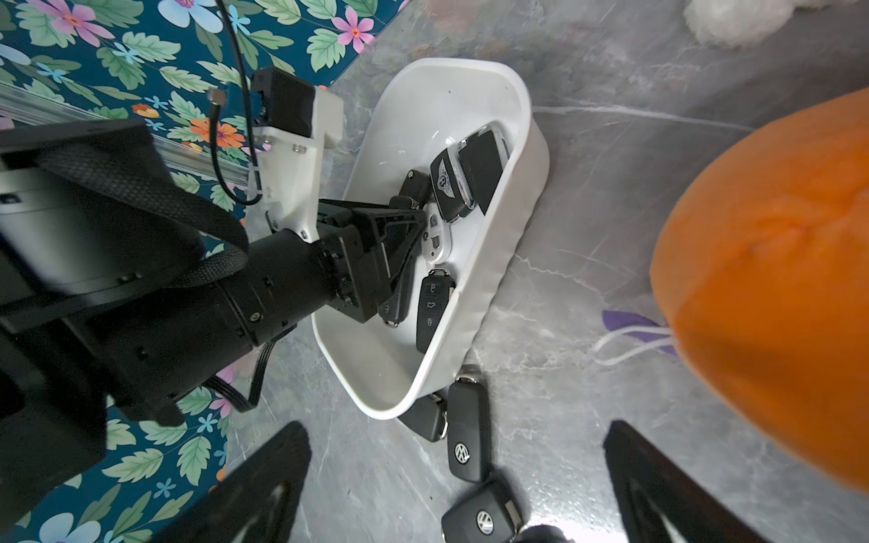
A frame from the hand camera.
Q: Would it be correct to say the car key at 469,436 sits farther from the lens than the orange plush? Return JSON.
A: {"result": "yes"}
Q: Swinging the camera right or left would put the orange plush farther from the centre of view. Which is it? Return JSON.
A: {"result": "left"}
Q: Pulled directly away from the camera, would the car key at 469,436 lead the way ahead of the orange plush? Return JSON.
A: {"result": "yes"}
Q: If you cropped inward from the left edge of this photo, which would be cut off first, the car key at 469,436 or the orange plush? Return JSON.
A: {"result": "the car key"}
